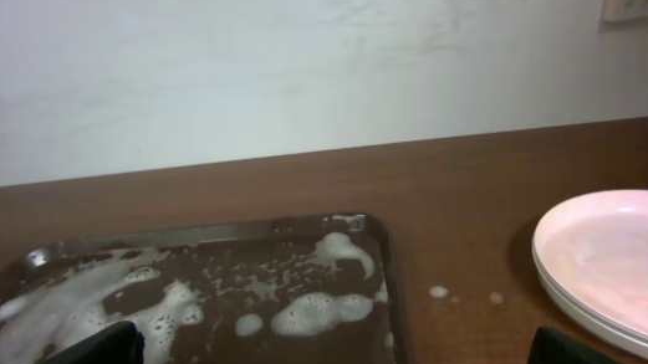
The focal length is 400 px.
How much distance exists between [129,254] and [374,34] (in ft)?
1.355

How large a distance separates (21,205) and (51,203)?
0.049 m

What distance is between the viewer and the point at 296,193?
1.711ft

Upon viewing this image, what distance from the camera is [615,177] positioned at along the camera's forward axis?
0.452 m

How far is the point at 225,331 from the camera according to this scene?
0.322m

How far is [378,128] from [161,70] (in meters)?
0.327

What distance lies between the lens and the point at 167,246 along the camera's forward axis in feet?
1.456

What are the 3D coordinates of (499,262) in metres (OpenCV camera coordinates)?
(0.156, 0.072, 0.351)

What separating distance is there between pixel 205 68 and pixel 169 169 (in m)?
0.174

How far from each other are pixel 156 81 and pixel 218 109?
95 mm

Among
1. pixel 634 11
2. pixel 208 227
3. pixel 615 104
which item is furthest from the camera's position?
pixel 615 104

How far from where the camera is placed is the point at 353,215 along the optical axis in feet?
1.387

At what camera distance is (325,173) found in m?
0.559

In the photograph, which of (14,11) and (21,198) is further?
(21,198)

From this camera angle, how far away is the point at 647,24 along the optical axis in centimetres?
53.3

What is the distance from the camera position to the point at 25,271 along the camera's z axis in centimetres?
43.7

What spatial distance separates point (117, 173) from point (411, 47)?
498 millimetres

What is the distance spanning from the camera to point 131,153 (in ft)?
2.126

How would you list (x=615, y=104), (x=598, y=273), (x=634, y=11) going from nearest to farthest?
(x=598, y=273) → (x=634, y=11) → (x=615, y=104)

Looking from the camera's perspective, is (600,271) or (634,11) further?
(634,11)

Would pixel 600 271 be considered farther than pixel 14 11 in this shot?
No

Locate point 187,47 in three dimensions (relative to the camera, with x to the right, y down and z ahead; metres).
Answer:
(-0.189, -0.186, 0.569)

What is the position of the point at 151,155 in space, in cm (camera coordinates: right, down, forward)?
(-27.5, -4.1, 64.9)
